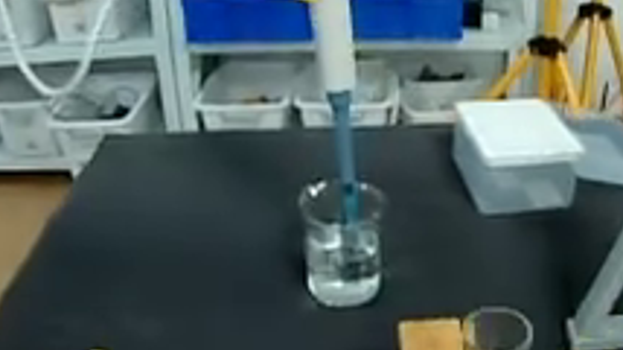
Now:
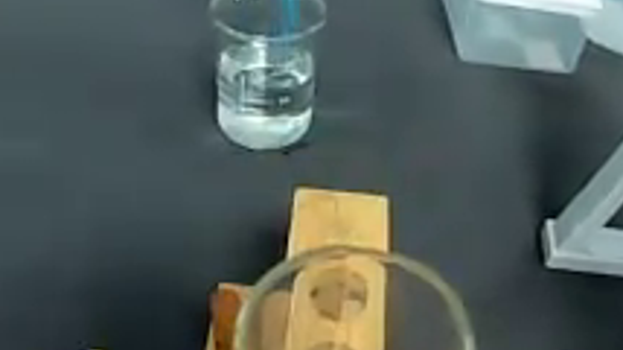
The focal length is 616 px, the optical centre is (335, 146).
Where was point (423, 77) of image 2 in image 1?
[455, 232]
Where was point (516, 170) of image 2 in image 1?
[539, 288]
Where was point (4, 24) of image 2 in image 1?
[105, 228]
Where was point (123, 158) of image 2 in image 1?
[242, 326]
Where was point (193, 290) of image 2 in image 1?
out of view
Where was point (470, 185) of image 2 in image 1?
[506, 306]
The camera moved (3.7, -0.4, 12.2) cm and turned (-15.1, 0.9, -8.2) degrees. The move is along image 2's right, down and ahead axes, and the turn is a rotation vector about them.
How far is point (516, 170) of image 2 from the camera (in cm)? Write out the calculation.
Same point in image 1: (539, 288)
Lens distortion: too large to triangulate
Depth ≈ 37.7 cm
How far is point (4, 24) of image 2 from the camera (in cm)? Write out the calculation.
Same point in image 1: (105, 228)
Lens distortion: too large to triangulate
Depth ≈ 44.6 cm
